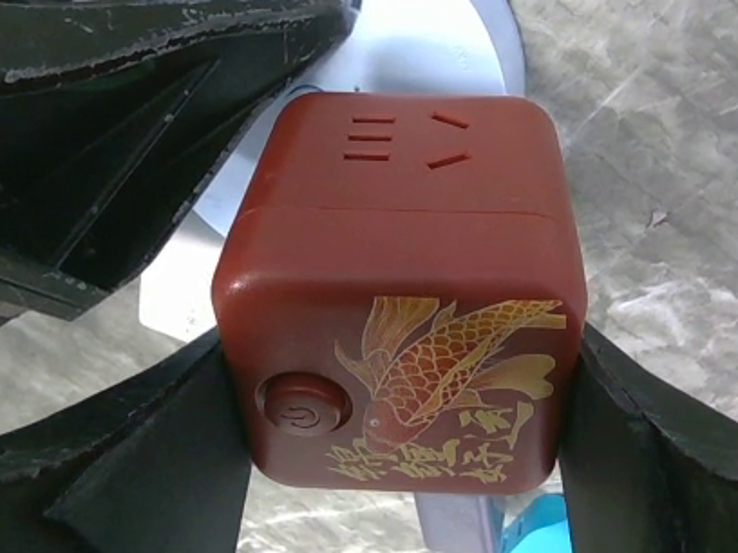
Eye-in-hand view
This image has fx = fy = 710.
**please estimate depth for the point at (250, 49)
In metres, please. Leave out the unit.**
0.143

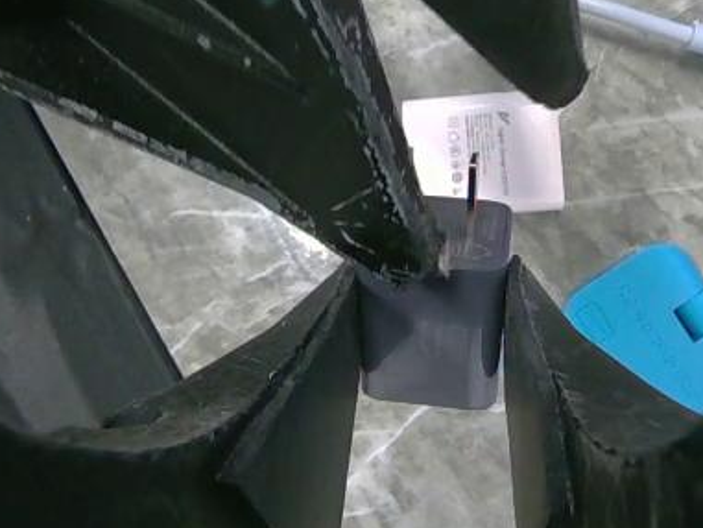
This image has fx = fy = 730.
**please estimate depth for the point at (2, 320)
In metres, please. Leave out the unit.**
0.330

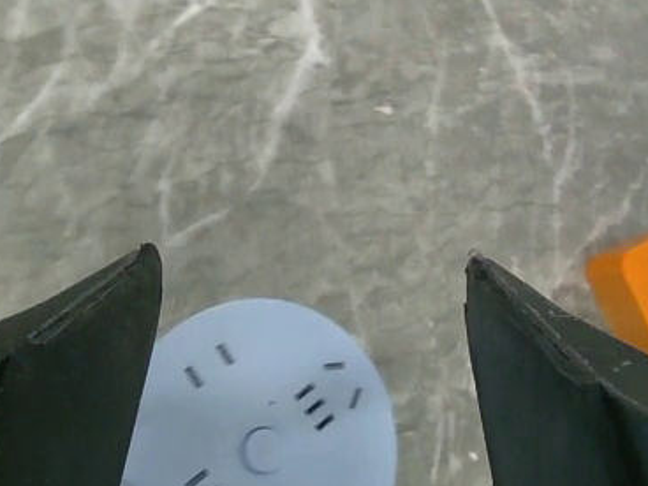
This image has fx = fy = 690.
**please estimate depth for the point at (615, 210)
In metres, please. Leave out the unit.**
0.365

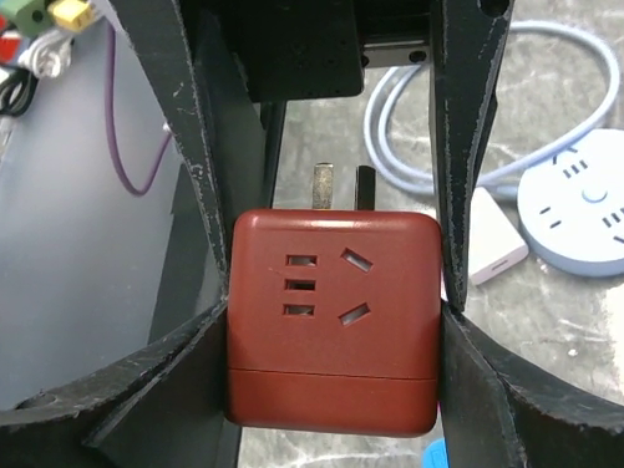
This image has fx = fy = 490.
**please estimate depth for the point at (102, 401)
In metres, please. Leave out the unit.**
0.077

